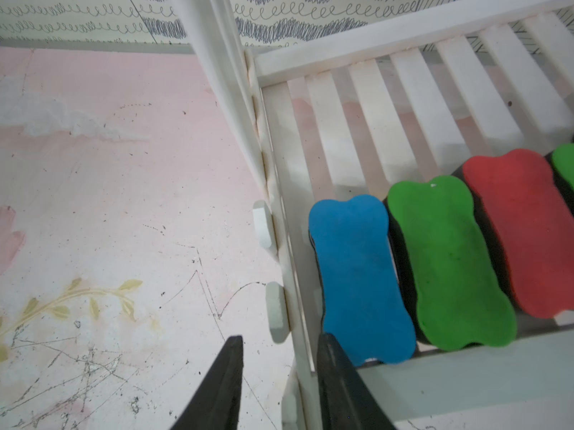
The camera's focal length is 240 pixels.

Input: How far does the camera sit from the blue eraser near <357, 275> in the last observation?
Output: About 4.3in.
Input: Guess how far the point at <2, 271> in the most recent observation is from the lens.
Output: About 11.7in.
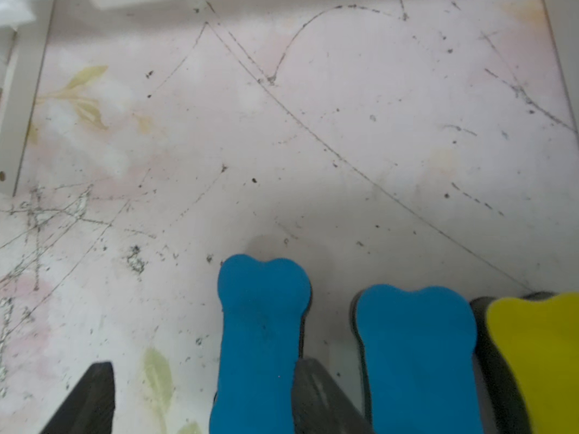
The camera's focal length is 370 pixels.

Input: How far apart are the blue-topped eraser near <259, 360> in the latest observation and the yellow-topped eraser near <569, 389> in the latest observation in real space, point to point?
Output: About 3.8in.
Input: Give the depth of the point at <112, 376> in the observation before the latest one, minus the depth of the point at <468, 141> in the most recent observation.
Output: 2.6in.
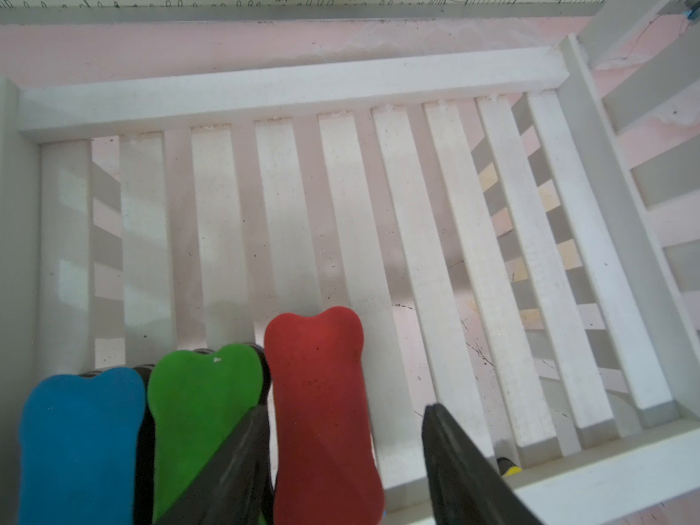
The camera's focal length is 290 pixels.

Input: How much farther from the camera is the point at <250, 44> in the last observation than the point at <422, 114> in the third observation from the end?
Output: 6.0in.
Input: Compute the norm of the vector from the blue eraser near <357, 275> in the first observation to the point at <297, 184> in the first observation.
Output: About 2.5in.
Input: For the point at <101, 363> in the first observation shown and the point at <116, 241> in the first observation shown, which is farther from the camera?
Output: The point at <116, 241> in the first observation shown.
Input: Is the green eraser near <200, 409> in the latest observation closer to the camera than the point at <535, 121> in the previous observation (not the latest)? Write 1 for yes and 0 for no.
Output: 1
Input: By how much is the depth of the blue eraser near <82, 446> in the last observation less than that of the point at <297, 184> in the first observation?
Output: 2.1in.
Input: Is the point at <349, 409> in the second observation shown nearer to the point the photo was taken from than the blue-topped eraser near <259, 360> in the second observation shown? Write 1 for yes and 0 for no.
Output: 1
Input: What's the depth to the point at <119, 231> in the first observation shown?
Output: About 11.8in.
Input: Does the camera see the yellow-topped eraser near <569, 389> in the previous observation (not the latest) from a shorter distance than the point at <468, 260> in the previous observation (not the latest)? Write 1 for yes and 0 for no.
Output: 1
